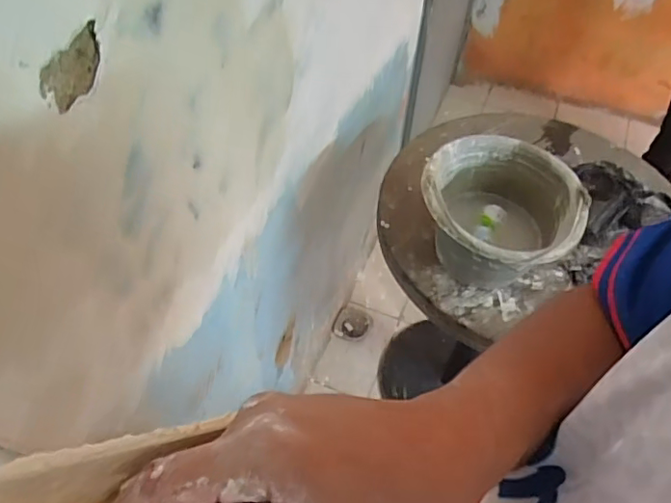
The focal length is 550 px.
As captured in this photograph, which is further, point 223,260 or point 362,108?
point 362,108

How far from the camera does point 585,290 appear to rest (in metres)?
0.374

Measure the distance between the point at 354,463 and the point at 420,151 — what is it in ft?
3.313

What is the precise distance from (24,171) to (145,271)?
217mm

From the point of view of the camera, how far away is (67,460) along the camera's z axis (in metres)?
0.187

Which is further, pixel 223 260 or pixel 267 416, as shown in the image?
pixel 223 260

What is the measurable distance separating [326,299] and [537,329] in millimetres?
1389

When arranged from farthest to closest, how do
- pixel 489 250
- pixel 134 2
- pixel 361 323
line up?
pixel 361 323
pixel 489 250
pixel 134 2

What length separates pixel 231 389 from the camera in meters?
1.059

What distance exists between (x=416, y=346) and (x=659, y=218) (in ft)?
3.015

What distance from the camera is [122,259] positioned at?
584 mm

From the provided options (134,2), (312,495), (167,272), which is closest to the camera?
(312,495)

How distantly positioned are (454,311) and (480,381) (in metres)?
0.650

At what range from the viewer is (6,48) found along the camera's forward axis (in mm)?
365

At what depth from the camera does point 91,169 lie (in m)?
0.488

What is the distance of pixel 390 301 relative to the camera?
5.979 feet

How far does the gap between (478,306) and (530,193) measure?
21.6cm

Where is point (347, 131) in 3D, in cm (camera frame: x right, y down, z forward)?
(3.2, -32.0, 147.5)

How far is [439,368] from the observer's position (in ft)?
5.592

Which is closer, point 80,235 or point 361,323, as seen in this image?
point 80,235

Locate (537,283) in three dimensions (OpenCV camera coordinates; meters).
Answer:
(0.345, 0.055, 0.946)

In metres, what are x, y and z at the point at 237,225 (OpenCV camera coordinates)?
(-0.148, -0.039, 0.838)

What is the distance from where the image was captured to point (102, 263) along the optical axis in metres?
0.559
